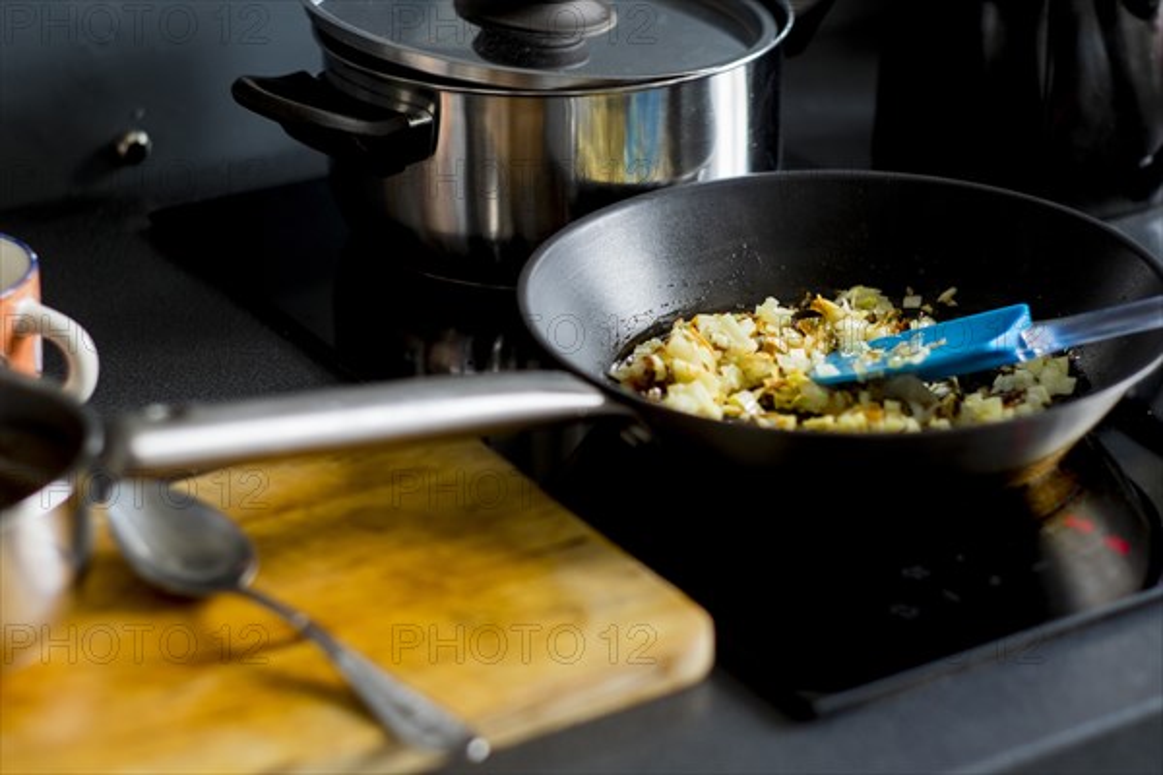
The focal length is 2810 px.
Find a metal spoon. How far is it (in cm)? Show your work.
Location: (231, 568)
Edge pixels: (111, 498), (483, 758)
Size in pixels = √((483 - 111)² + (758 - 498)²) = 454 px
True size ≈ 16.2 cm
Distance = focal length × true size / size in pixels = 2810 × 16.2 / 454 = 100.3 cm
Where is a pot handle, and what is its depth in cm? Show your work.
Location: (347, 421)
Edge pixels: (103, 452), (619, 402)
Size in pixels = √((619 - 103)² + (452 - 402)²) = 518 px
True size ≈ 17.6 cm
Distance = focal length × true size / size in pixels = 2810 × 17.6 / 518 = 95.5 cm
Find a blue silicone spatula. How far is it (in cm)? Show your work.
Location: (987, 343)
Edge pixels: (813, 374), (1162, 312)
Size in pixels = √((1162 - 813)² + (374 - 312)²) = 354 px
True size ≈ 14.0 cm
Distance = focal length × true size / size in pixels = 2810 × 14.0 / 354 = 111.1 cm
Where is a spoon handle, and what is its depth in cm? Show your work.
Location: (386, 692)
Edge pixels: (241, 588), (481, 760)
Size in pixels = √((481 - 241)² + (760 - 588)²) = 295 px
True size ≈ 9.8 cm
Distance = focal length × true size / size in pixels = 2810 × 9.8 / 295 = 93.3 cm
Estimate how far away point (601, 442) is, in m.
1.120
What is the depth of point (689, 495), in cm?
107.9
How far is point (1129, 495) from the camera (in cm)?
107.6
